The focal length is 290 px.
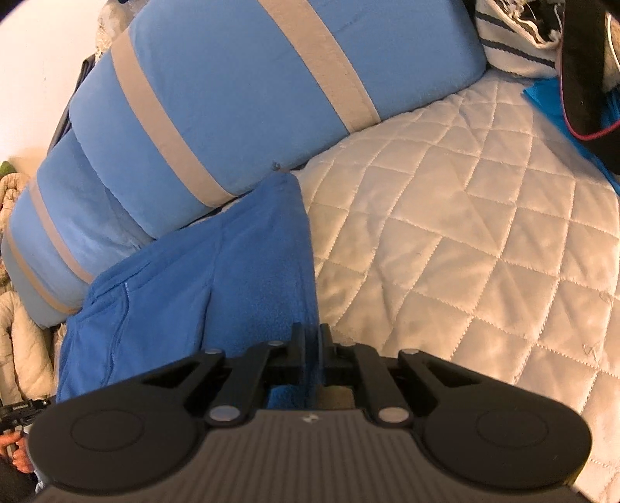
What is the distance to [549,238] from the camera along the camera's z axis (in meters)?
0.141

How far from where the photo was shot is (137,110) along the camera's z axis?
0.301m

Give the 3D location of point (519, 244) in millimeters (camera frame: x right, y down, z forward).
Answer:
(138, -13, 153)

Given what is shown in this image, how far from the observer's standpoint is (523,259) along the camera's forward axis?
147mm

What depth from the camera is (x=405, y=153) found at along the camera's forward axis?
0.239 m

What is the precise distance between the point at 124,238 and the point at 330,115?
1.325 feet

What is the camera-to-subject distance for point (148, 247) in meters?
0.351

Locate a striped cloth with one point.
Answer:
(511, 42)

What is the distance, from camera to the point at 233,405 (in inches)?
2.38

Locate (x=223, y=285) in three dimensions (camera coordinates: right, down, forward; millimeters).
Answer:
(-69, 18, 229)

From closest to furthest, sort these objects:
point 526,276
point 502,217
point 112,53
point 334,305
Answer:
point 526,276, point 502,217, point 334,305, point 112,53

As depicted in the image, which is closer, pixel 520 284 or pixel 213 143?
pixel 520 284

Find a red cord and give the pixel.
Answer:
(563, 96)

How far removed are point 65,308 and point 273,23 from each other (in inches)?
30.83

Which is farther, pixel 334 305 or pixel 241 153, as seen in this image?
pixel 241 153

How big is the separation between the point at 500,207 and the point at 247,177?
29.5 cm

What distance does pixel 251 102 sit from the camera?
0.289m

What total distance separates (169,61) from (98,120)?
16.6 cm

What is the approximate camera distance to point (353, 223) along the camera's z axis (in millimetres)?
239
